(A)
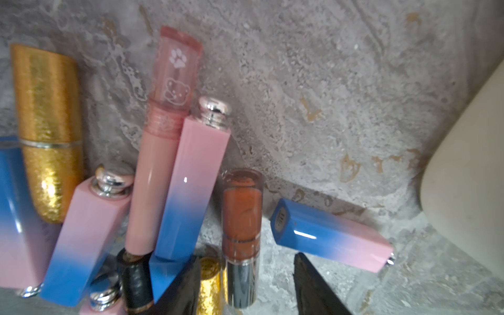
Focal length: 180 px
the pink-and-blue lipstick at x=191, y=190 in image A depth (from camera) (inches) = 3.2
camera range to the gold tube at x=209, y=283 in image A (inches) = 4.1
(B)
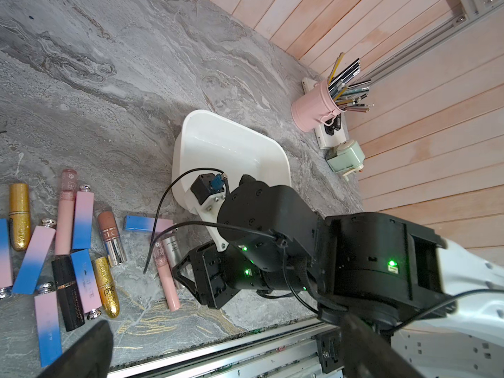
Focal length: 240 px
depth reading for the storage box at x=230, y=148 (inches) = 19.0
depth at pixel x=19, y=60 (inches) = 11.4
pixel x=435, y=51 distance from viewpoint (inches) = 31.1
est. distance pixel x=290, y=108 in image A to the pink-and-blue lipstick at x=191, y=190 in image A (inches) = 2.5
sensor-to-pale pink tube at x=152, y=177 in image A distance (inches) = 3.2
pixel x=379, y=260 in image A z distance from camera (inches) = 4.0
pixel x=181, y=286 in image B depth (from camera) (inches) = 13.6
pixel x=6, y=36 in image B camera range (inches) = 11.2
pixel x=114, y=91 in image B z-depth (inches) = 14.3
